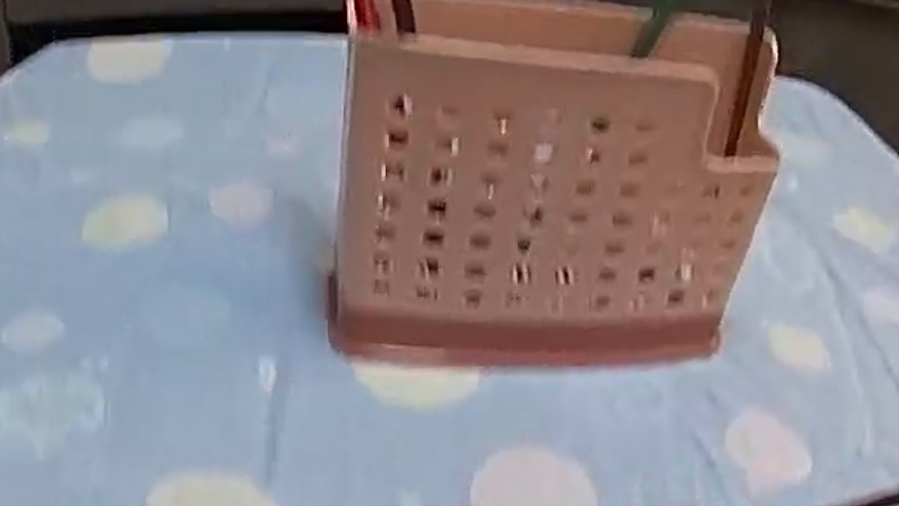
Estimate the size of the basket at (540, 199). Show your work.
True span ~ 16.0 cm
Opposite edges: (543, 364), (572, 2)
Span in pixels = sqrt((572 - 543)**2 + (364 - 2)**2) = 363 px
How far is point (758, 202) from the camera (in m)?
0.38
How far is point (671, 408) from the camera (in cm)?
39.7
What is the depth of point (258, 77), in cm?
57.4
